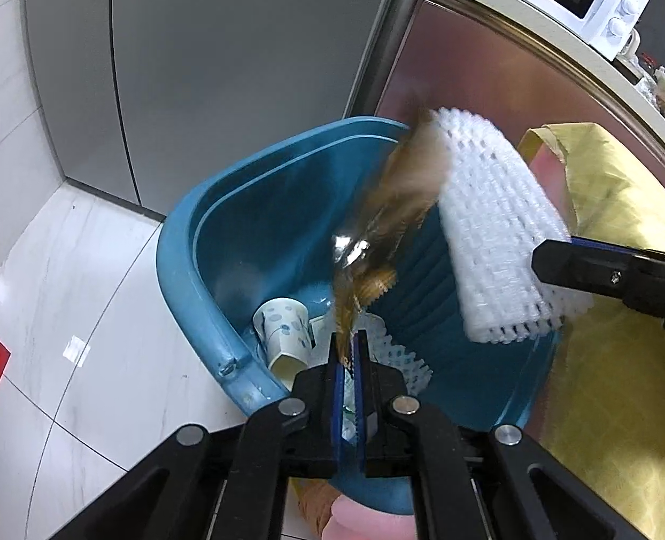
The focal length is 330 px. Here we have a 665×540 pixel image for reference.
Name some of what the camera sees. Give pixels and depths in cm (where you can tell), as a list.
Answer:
- gold snack wrapper [388, 210]
- grey fridge [215, 36]: 39.3 cm
- blue trash bin [195, 254]
- yellow-covered table [630, 393]
- paper cup [283, 334]: 24.6 cm

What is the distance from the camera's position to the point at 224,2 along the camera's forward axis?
345 millimetres

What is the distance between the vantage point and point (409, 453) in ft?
0.22

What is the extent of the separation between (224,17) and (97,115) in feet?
1.38

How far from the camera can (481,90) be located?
454 millimetres

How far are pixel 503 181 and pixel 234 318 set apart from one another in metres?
0.21

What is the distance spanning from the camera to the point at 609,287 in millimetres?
85

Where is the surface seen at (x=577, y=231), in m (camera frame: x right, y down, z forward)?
(0.200, -0.030, 0.215)

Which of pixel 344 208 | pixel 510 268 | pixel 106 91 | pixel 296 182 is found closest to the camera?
pixel 510 268

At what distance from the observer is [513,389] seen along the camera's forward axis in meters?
0.15

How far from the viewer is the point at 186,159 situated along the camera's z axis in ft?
2.03

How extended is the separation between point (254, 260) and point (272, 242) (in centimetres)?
1.8

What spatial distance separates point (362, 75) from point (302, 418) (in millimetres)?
527

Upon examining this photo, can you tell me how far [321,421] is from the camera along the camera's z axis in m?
0.08

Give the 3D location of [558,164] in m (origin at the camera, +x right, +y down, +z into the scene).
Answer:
(0.267, -0.124, 0.310)

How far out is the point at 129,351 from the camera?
65.6cm

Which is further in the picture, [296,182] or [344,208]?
[344,208]

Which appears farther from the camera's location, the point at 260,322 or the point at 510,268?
the point at 260,322
